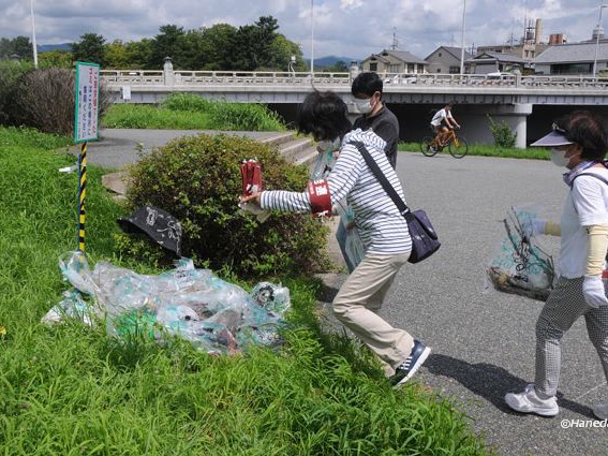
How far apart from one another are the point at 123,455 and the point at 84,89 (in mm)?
2783

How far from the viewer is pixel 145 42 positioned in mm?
73160

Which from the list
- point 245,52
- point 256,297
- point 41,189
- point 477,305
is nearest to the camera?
point 256,297

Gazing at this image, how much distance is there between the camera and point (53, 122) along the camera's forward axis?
12882 millimetres

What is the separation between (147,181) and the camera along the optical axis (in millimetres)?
5168

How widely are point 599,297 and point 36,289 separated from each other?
3332 millimetres

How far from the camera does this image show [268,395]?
304cm

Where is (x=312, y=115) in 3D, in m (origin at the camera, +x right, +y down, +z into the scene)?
(0.05, -0.61, 3.33)

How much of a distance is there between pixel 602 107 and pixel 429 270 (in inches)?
1973

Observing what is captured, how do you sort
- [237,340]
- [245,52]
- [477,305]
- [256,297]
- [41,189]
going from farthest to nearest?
[245,52]
[41,189]
[477,305]
[256,297]
[237,340]

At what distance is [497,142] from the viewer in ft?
93.1

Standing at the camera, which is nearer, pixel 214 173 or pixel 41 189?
pixel 214 173

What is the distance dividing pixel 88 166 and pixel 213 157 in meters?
3.93

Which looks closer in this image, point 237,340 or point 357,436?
point 357,436

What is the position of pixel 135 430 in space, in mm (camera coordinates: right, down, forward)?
(-709, 853, 2560)

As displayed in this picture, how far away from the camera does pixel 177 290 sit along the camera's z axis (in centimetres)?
416

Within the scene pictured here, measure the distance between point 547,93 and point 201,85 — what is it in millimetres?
24487

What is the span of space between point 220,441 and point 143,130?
56.4ft

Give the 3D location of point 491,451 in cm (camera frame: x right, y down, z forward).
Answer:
(89, 106, 292)

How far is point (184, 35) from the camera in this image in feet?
230

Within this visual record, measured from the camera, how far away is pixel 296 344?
363cm

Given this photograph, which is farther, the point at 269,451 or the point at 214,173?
the point at 214,173

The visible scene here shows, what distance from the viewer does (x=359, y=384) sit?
320 centimetres
